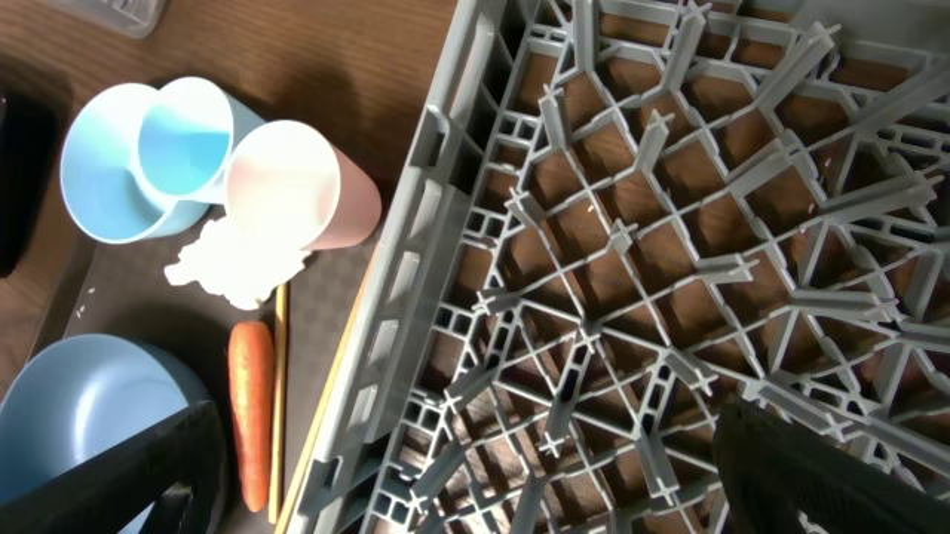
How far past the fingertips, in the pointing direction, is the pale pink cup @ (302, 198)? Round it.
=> Approximately 0.23 metres.
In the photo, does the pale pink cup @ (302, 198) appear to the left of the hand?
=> Yes.
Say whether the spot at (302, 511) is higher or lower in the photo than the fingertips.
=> Lower.
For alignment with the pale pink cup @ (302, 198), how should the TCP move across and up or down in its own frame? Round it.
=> Left: 0.11 metres, down: 0.02 metres.
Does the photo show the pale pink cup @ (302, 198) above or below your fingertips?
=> Above.
